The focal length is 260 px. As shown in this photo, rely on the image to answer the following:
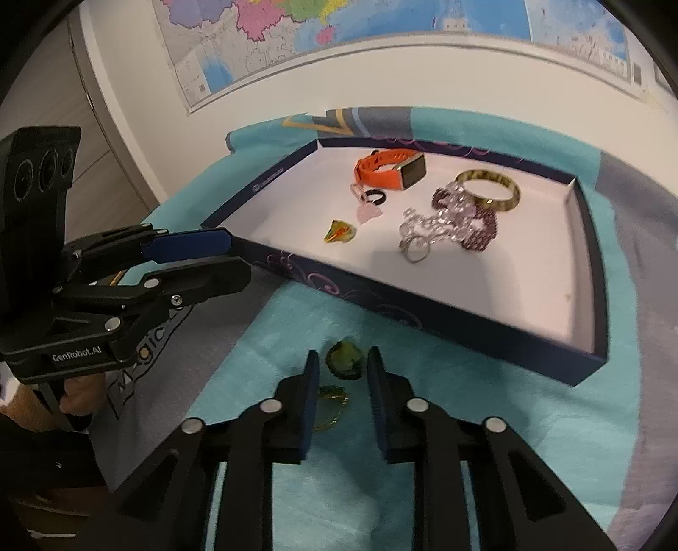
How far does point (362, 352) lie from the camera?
13.3 cm

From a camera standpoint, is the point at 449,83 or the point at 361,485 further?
the point at 449,83

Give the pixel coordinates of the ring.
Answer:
[414, 250]

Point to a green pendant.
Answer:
(345, 359)

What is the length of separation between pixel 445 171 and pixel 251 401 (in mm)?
252

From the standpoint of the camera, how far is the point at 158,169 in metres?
0.920

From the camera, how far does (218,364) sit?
149mm

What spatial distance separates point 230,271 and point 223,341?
0.216 feet

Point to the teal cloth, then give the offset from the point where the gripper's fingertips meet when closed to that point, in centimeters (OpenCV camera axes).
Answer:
(465, 402), offset (5.7, 1.4, -2.6)

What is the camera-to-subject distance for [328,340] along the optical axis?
143 millimetres

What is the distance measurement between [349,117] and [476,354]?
36.1 cm

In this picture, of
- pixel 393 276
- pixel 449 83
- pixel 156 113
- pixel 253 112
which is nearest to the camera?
pixel 393 276

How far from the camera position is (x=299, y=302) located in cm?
16.5

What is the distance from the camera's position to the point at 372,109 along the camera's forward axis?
0.299m

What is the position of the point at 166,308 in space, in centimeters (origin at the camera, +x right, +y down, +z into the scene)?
(-7.6, 0.7, 9.6)

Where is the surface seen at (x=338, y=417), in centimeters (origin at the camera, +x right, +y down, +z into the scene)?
(-0.1, 5.9, 11.4)

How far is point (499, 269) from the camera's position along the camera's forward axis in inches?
5.59

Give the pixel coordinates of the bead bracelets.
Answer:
(461, 220)

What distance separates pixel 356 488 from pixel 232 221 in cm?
23.5

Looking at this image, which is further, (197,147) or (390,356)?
(197,147)

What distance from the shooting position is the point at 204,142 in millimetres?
585
